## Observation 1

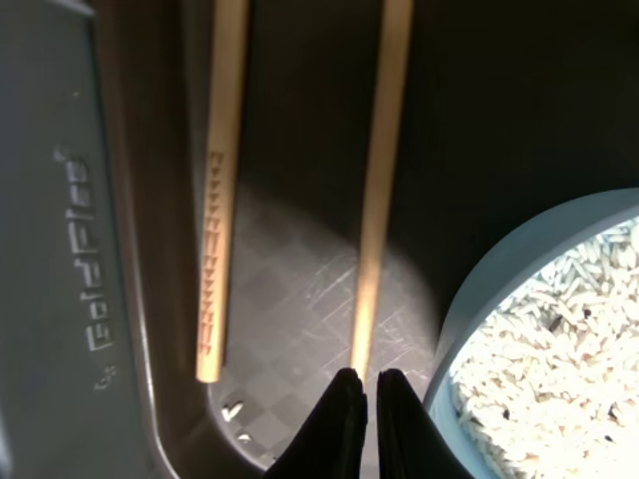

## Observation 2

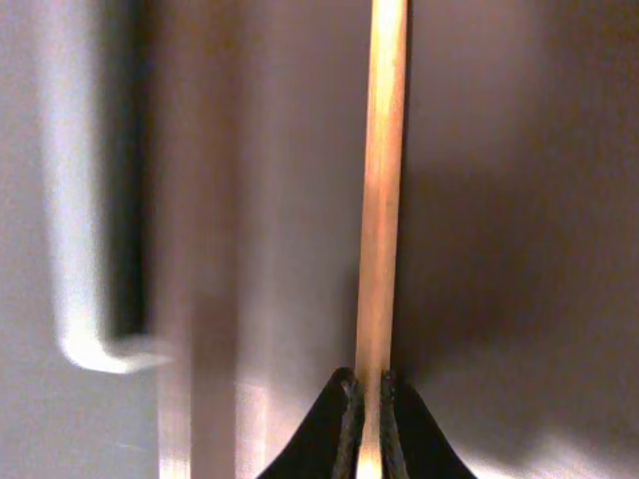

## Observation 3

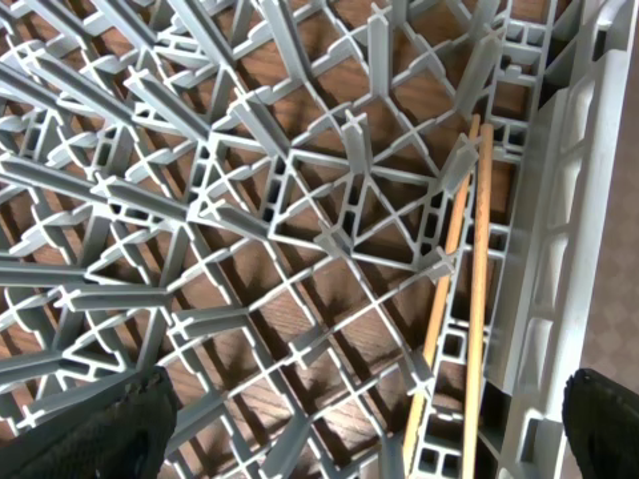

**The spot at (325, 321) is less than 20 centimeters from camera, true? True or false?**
false

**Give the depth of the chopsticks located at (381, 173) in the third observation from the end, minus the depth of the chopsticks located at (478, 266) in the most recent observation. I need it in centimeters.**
-12.5 centimeters

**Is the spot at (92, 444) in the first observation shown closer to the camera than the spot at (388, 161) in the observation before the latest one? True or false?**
false

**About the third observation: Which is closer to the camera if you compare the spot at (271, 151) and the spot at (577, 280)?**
the spot at (577, 280)

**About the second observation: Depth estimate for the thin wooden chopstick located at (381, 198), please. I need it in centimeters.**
9.4 centimeters

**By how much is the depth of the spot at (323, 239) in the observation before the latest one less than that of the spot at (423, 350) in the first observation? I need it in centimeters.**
3.0 centimeters

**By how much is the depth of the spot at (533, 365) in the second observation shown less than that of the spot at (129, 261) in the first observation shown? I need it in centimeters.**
3.6 centimeters

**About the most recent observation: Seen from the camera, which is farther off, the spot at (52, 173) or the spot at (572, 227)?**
the spot at (52, 173)

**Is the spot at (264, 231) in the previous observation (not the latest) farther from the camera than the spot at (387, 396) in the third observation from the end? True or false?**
true

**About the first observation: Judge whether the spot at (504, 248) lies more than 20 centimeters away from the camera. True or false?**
false

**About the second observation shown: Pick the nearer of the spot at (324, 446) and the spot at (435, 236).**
the spot at (324, 446)

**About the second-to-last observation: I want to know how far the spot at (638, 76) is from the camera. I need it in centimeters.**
7.5 centimeters

